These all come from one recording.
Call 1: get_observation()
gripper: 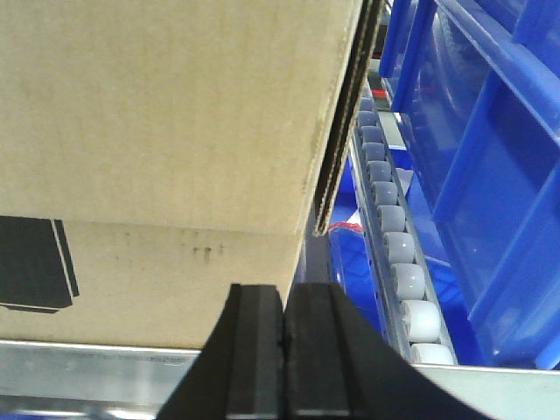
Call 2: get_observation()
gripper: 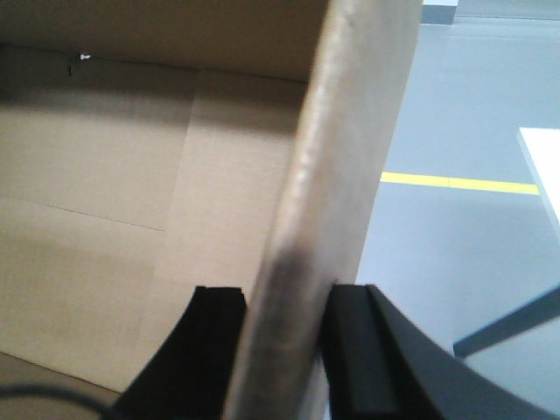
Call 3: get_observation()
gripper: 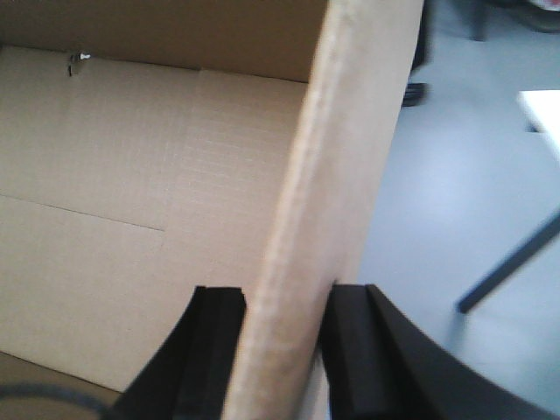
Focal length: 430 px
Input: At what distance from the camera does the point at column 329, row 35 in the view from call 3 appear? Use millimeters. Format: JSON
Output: {"answer_mm": 82}
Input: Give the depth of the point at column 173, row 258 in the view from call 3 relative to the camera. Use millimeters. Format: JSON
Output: {"answer_mm": 335}
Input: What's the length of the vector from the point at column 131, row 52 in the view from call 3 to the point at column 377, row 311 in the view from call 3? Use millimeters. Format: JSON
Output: {"answer_mm": 306}
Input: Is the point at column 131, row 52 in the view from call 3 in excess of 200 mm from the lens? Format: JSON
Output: {"answer": true}
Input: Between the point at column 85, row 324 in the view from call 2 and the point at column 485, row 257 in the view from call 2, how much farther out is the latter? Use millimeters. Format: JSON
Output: {"answer_mm": 785}
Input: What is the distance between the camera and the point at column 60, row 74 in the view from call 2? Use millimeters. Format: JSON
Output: {"answer_mm": 374}
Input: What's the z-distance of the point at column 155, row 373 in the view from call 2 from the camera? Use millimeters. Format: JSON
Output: {"answer_mm": 81}
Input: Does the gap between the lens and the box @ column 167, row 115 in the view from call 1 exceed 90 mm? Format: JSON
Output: {"answer": true}
